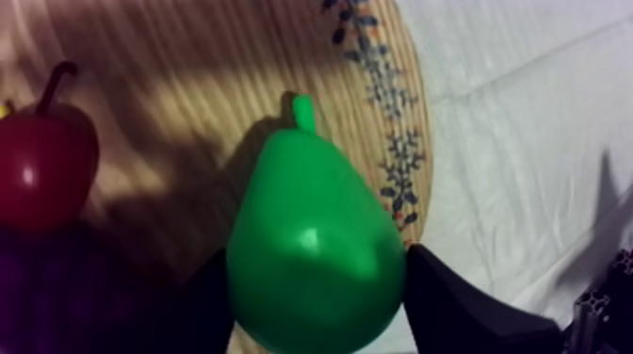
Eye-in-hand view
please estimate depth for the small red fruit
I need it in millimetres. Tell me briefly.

I'd estimate 98 mm.

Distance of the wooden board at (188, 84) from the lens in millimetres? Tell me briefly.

Estimated at 147 mm.

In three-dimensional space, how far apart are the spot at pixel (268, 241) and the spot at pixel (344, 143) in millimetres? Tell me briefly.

75 mm

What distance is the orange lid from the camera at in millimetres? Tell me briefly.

I don't see an orange lid.

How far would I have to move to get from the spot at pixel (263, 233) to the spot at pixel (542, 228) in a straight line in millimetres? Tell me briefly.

roughly 234 mm

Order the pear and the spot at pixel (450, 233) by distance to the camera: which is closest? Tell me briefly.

It looks like the pear is nearer.

